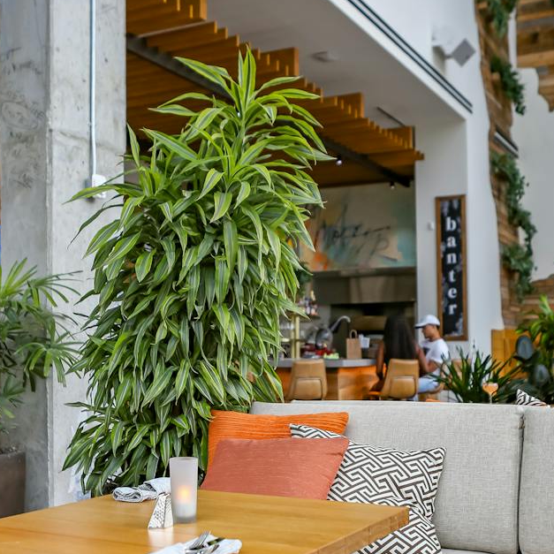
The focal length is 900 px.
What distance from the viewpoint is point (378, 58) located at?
28.7ft

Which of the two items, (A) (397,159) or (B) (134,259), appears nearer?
(B) (134,259)

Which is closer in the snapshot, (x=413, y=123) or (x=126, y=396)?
(x=126, y=396)

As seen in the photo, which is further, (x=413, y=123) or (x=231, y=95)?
(x=413, y=123)

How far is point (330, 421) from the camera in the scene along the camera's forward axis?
2.89 m

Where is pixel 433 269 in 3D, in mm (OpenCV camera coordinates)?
(1871, -83, 10874)

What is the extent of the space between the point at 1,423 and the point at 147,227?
4.76 feet

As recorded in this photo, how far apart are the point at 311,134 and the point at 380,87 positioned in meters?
6.72

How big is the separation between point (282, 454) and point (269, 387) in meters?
0.86

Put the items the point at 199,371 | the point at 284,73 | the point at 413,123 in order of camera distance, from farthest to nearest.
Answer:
1. the point at 413,123
2. the point at 284,73
3. the point at 199,371

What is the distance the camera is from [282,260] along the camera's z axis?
330cm

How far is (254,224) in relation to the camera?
9.87ft

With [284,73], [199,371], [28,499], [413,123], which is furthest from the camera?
[413,123]

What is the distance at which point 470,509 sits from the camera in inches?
106

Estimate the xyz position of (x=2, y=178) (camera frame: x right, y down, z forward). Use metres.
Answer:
(-1.31, -0.47, 4.30)

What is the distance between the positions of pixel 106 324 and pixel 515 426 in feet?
4.74

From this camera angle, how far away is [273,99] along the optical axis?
10.6 ft

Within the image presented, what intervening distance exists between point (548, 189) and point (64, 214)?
965 cm

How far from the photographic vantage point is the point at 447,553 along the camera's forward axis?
8.73 ft

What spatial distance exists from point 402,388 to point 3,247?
4.10 m

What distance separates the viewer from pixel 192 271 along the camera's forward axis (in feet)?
9.94

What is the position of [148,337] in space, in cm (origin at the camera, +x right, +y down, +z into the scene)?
(-44, 21, 313)

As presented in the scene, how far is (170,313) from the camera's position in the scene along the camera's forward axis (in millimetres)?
3089
